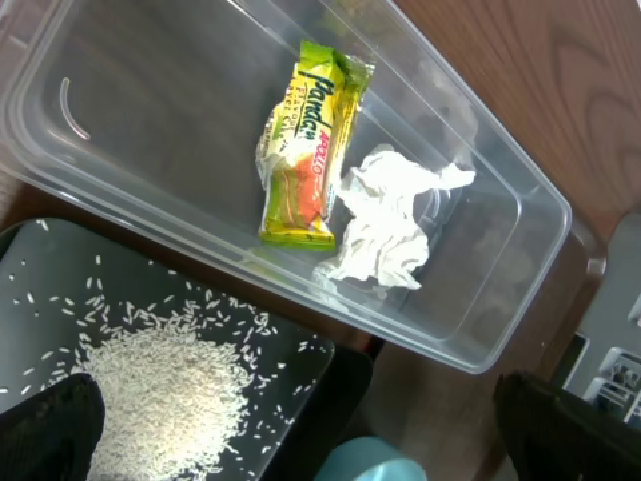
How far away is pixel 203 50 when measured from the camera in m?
0.248

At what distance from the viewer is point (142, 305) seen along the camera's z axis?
0.875 ft

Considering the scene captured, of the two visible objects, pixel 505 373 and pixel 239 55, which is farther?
pixel 505 373

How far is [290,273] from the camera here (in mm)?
308

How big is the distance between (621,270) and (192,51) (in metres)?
0.555

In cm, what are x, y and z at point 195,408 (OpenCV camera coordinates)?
(-9.1, 12.1, 30.8)

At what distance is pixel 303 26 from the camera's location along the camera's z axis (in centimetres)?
27.6

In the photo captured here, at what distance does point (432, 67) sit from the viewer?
229 mm

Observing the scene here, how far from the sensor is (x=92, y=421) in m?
0.090

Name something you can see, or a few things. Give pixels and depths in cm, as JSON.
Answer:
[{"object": "snack wrapper", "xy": [313, 147], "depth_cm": 25.1}, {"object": "tissue", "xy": [391, 234], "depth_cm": 31.5}]

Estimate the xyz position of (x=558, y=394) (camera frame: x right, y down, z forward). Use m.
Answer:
(0.043, 0.028, 0.080)

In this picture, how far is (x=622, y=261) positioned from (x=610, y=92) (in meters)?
0.207

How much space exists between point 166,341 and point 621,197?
0.561 meters

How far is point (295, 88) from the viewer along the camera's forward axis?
0.811 ft

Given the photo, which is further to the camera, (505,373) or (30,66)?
(505,373)

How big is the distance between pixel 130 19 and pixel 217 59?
5.1 centimetres

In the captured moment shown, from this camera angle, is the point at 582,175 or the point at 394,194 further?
the point at 582,175

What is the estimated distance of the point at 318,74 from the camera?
0.241 meters
